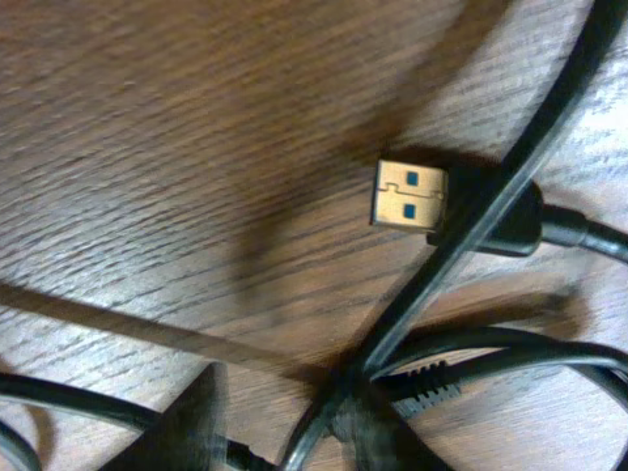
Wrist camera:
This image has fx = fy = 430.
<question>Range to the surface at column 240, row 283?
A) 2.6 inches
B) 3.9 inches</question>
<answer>B) 3.9 inches</answer>
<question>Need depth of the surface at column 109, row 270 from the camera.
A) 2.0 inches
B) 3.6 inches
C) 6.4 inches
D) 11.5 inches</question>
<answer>B) 3.6 inches</answer>
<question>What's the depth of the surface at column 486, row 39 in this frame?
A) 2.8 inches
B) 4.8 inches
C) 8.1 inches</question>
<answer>A) 2.8 inches</answer>
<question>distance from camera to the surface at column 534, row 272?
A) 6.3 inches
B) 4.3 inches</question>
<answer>B) 4.3 inches</answer>
